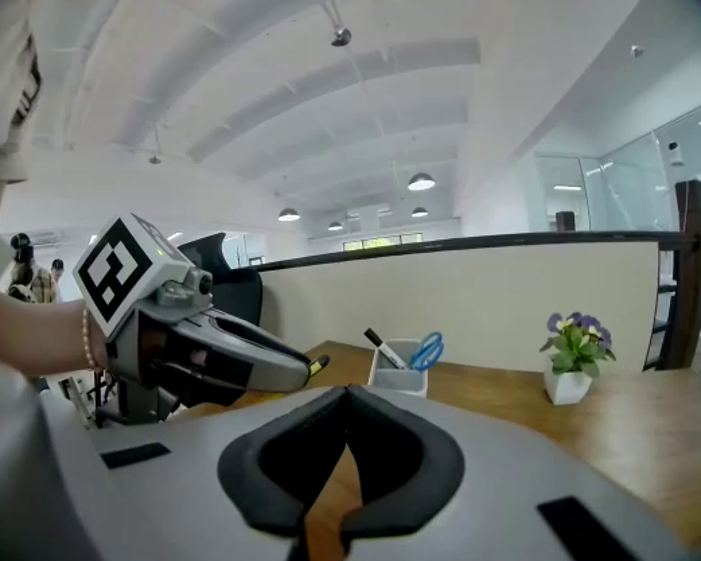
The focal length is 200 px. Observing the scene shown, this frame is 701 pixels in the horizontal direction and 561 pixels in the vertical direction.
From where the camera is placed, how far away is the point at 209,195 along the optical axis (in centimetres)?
399.0

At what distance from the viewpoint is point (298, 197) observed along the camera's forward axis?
18.271 feet

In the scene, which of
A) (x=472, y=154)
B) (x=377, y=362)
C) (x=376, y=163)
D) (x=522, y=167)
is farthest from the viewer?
(x=376, y=163)

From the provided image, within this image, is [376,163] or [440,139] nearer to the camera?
[440,139]

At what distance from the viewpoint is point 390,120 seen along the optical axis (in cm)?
312.1

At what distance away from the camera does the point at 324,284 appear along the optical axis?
643 millimetres

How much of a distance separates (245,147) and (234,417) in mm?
4779

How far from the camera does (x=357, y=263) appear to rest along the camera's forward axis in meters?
0.602

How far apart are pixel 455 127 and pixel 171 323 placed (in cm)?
483.2

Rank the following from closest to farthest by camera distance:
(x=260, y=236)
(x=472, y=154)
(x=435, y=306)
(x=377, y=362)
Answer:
(x=377, y=362)
(x=435, y=306)
(x=472, y=154)
(x=260, y=236)

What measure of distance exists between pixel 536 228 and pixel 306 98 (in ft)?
12.886

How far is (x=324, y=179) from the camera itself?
193.52 inches

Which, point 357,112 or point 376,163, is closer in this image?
point 357,112

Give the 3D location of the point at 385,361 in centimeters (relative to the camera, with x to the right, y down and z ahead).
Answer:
(6.8, 15.8, 37.7)

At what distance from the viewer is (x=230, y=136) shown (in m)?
3.014

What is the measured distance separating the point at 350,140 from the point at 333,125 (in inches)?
20.55

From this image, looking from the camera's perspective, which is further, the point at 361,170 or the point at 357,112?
the point at 361,170

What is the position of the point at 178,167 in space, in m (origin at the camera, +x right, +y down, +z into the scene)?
(-3.602, -2.386, 3.174)

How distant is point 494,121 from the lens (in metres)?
2.097

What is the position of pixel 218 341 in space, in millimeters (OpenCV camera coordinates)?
(-87, 40, 118)

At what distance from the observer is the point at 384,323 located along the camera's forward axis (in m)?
0.584

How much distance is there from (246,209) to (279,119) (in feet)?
8.669

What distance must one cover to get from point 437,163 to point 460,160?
559mm
